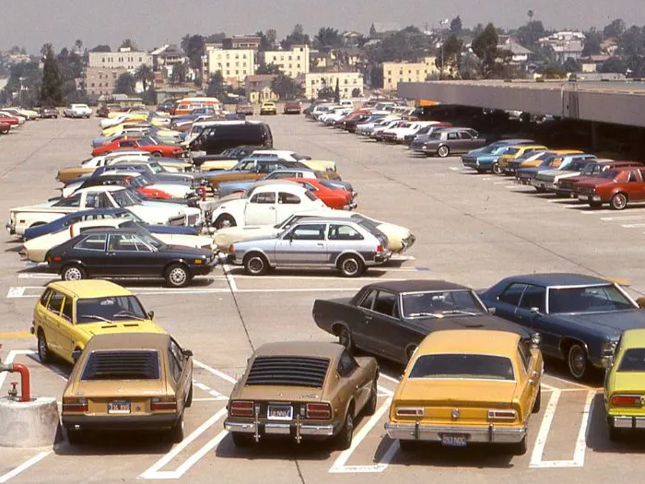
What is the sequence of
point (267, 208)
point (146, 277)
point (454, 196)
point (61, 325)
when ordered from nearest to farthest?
point (61, 325), point (146, 277), point (267, 208), point (454, 196)

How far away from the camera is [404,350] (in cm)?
2003

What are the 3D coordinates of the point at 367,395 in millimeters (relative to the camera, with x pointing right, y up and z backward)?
(577, -1979, -18025)

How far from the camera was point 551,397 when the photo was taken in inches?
767

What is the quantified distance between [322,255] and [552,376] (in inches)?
425

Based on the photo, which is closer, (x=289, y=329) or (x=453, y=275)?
(x=289, y=329)

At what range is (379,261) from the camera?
30.9m

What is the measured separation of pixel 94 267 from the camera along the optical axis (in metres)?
29.4

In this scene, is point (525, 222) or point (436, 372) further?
point (525, 222)

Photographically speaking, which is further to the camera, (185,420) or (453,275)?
(453,275)

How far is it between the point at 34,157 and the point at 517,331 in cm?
5660

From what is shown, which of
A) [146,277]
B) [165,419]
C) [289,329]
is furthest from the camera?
[146,277]

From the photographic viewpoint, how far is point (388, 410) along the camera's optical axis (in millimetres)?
18396

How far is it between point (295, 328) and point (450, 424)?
9.52m

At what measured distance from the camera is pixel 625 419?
16.3 m

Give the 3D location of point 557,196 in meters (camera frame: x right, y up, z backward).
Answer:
(8.49, 1.63, -50.50)

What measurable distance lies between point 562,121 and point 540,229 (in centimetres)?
3621

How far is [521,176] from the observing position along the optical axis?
179ft

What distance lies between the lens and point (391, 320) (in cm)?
2055

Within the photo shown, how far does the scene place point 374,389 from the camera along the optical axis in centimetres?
1853

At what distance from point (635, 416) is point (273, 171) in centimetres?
3144

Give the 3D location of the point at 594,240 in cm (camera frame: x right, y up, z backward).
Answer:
(733, 5, -3774)

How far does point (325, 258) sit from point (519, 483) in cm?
1608
